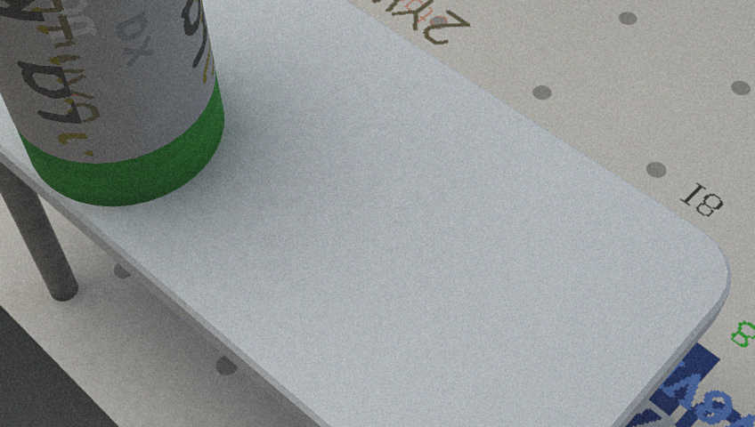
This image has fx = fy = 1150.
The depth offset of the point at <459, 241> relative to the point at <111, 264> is -4 inches.
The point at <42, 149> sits 9 inches from the camera.
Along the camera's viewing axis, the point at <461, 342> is 9 inches out.
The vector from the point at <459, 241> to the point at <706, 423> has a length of 5 inches.
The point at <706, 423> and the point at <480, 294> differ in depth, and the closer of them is the point at <480, 294>.
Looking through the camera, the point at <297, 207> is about 9 inches away.
